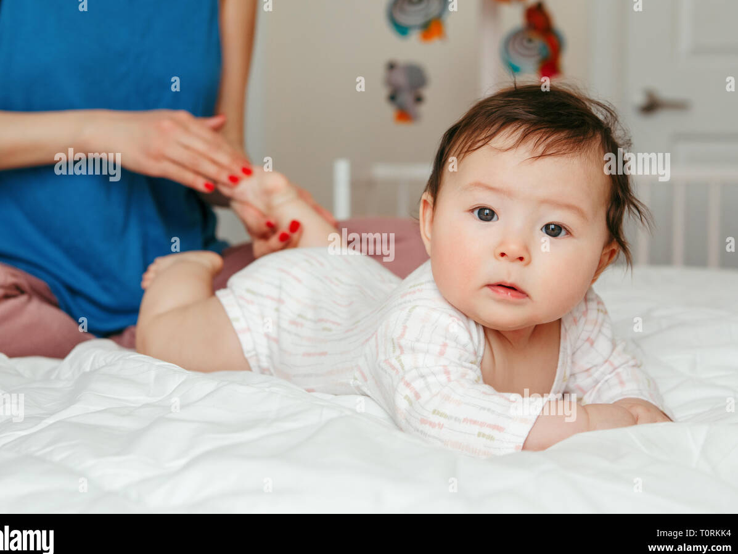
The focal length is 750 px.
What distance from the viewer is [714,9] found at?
247cm

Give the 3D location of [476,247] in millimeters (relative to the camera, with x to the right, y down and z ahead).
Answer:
(94, -26, 654)

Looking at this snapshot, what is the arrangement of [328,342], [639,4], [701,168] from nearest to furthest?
[328,342]
[701,168]
[639,4]

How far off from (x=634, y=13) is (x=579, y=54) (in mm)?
216

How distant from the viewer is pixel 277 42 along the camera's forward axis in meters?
2.76

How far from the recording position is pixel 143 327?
3.05 feet

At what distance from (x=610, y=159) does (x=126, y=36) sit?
2.65ft

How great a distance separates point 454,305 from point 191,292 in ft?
1.33

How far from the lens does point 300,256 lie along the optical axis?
953 millimetres

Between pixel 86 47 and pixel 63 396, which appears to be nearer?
pixel 63 396

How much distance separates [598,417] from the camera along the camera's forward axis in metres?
0.62

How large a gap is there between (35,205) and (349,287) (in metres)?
0.51

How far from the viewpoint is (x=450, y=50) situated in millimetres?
2644

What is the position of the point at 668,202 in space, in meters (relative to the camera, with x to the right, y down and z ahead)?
(0.99, -0.25, 2.50)

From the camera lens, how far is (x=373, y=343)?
0.71 meters

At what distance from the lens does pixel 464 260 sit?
0.66m

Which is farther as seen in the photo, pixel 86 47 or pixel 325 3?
pixel 325 3

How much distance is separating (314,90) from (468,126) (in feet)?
7.01

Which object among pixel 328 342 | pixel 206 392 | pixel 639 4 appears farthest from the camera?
pixel 639 4

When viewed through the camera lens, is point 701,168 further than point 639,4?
No

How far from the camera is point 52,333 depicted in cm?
97

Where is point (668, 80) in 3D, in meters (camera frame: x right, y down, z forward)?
(1.01, -0.66, 2.54)

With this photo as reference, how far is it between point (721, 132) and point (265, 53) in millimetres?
1606
